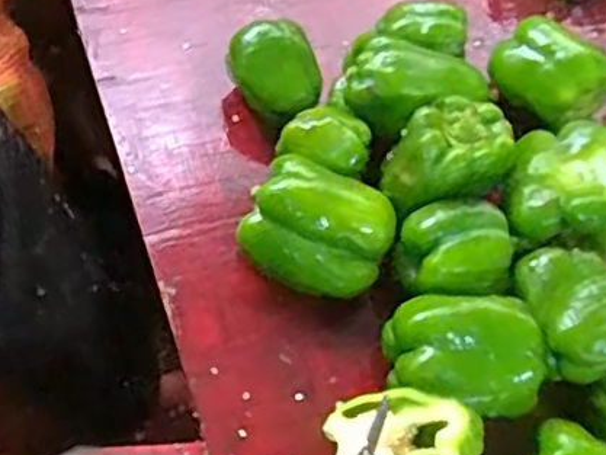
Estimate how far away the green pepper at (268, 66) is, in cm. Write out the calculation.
Opposite edges: (247, 23), (300, 112)
Physical size ≈ 7.6 cm
Size in pixels = √((300 - 247)² + (112 - 23)²) = 104 px
Focal length ≈ 840 px
Depth = focal length × physical size / size in pixels = 840 × 7.6 / 104 = 61.4 cm
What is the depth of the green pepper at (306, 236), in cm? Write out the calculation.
Opposite edges: (251, 193), (389, 251)
Physical size ≈ 9.8 cm
Size in pixels = √((389 - 251)² + (251 - 193)²) = 150 px
Depth = focal length × physical size / size in pixels = 840 × 9.8 / 150 = 54.9 cm
